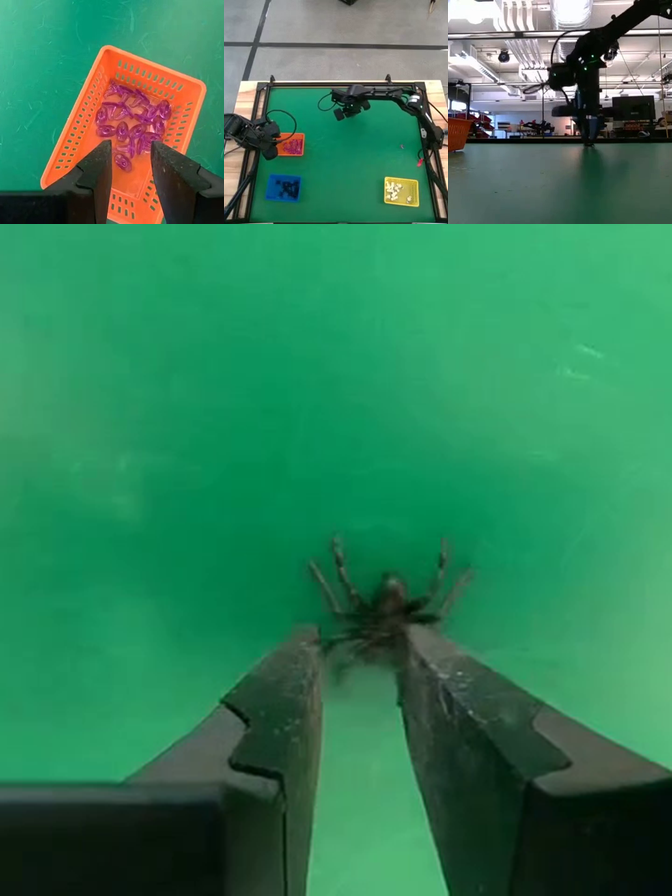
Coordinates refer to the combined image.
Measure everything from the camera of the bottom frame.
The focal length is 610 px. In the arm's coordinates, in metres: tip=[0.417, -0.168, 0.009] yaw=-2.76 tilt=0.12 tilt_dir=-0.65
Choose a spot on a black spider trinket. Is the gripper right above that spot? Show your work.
Black spider trinket: pixel (381, 613)
Where the gripper would land: (378, 656)
Error right in the image ≈ 0.000 m
Error up in the image ≈ 0.009 m
Image right, in the arm's axes = (cos(yaw), sin(yaw)) = (cos(-2.76), sin(-2.76)) = (-0.928, -0.372)
Image up, in the arm's axes = (-sin(yaw), cos(yaw)) = (0.372, -0.928)
Move = error right · image right + error up · image up = 0.000 · (-0.928, -0.372) + 0.009 · (0.372, -0.928) = (0.003, -0.008) m
Goal = tip + move = (0.417, -0.168) + (0.003, -0.008) = (0.420, -0.176) m
Length of the move = √(0.003² + (-0.008)²) = 0.009 m
Lined up (within 0.02 m)? 0.009 < 0.02, so yes
